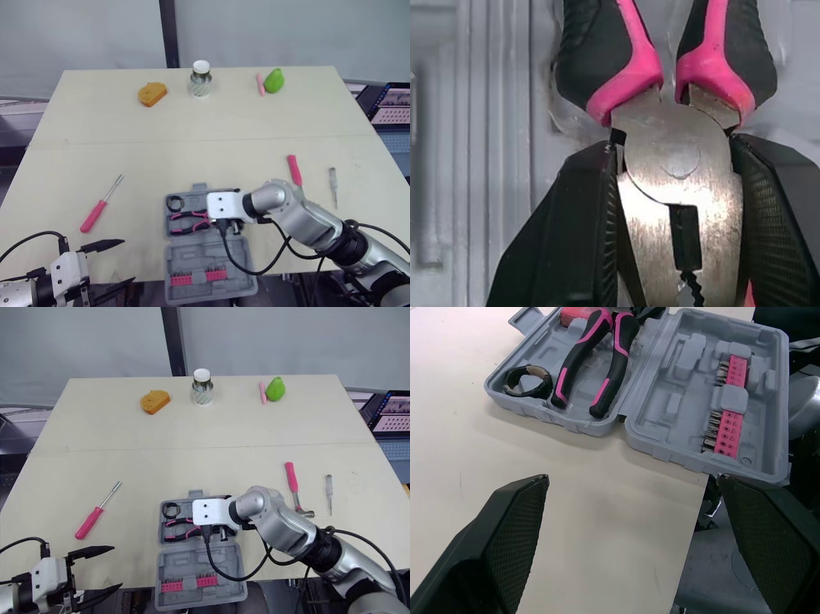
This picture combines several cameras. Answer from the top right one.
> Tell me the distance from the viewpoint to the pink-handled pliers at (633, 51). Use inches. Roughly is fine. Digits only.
4
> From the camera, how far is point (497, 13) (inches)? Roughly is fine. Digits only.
5
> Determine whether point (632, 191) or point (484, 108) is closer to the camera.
point (632, 191)
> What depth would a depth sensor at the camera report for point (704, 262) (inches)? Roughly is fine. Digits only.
3
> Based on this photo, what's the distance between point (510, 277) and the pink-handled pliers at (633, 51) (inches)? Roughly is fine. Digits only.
2
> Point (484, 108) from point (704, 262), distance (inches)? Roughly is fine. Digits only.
3
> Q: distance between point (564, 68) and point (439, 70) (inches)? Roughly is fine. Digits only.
2
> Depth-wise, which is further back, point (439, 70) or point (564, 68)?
point (439, 70)
